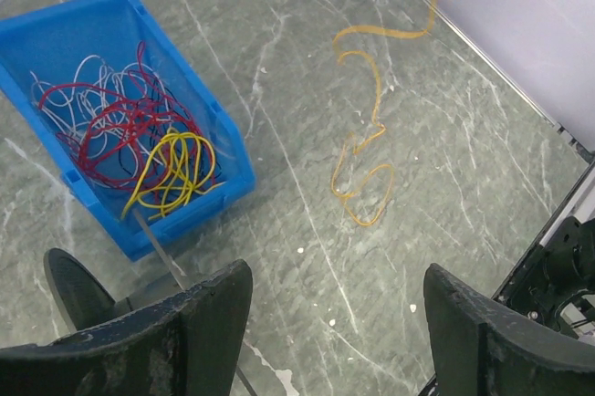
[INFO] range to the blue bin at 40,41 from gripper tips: 43.5 centimeters
